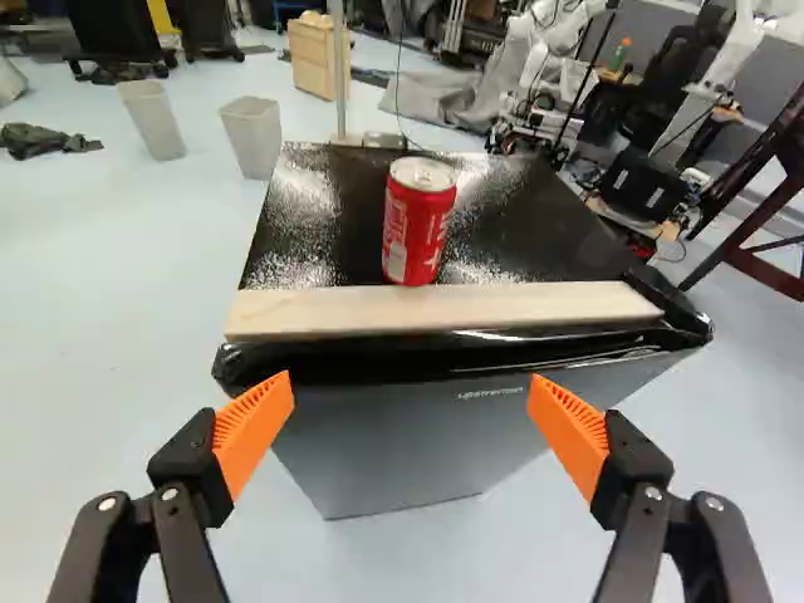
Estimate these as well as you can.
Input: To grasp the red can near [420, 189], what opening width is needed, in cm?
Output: ~5.4 centimetres
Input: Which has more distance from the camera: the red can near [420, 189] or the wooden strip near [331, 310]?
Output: the wooden strip
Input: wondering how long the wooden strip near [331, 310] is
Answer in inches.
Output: ~16.6 inches
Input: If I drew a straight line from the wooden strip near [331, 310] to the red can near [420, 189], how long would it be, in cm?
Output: ~13.0 centimetres
